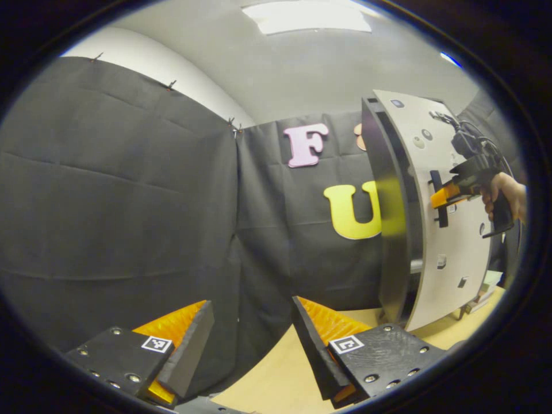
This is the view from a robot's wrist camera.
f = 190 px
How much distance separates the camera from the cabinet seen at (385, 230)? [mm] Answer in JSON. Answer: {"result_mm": 623}
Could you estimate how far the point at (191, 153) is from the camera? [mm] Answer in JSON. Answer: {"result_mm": 909}
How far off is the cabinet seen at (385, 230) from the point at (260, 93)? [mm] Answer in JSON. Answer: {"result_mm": 2415}
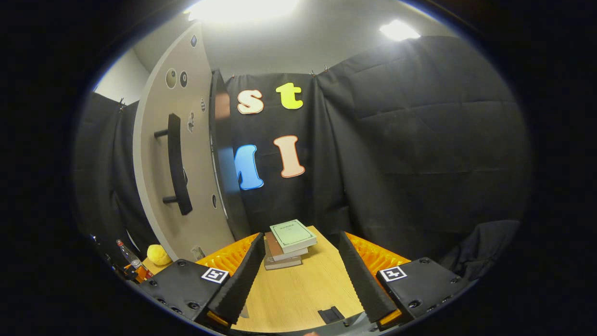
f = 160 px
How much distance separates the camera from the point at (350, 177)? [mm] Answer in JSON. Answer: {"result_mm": 903}
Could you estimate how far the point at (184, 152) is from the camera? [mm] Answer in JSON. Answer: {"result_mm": 225}
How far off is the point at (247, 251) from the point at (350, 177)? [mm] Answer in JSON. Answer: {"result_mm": 873}
